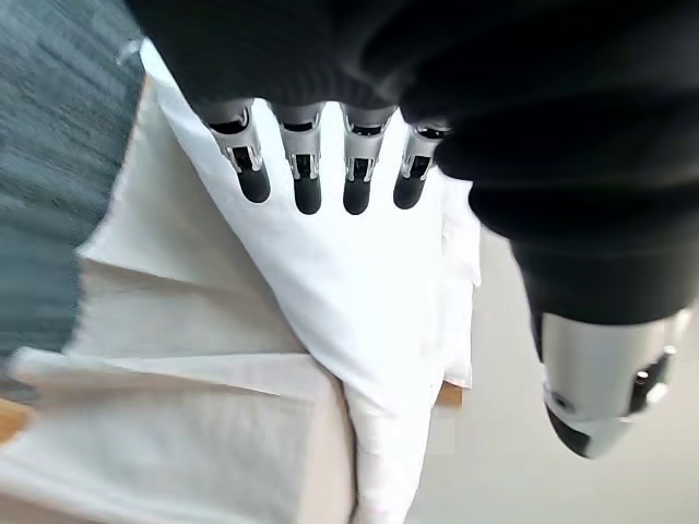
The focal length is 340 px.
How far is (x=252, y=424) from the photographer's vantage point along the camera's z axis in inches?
12.41

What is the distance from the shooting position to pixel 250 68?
0.077 m

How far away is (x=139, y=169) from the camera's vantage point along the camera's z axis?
1.406 feet

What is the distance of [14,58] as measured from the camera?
1.768ft

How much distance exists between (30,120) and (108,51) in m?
0.245

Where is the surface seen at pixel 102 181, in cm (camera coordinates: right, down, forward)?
(-51.6, -20.0, 69.0)

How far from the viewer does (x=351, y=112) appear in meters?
0.102

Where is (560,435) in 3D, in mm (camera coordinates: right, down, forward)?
(75, 57, 125)

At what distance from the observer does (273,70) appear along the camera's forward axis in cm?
8.0

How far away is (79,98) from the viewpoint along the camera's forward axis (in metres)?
0.643

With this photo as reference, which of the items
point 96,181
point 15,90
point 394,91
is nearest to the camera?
point 394,91

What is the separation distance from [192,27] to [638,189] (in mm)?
89

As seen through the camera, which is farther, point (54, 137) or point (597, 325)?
point (54, 137)

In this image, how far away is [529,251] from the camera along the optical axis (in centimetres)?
8.0

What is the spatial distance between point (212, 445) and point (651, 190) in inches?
13.88

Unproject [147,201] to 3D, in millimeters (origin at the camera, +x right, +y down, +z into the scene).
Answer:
(-255, -97, 417)

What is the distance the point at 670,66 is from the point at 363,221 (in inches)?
12.92

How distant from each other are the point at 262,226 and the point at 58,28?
2.179ft

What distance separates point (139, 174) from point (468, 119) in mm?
476

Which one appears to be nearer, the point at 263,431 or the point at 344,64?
the point at 344,64

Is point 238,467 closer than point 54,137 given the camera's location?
Yes

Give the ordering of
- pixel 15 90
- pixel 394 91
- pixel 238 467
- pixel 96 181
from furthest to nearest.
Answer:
pixel 96 181, pixel 15 90, pixel 238 467, pixel 394 91

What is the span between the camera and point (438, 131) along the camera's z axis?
0.313 ft
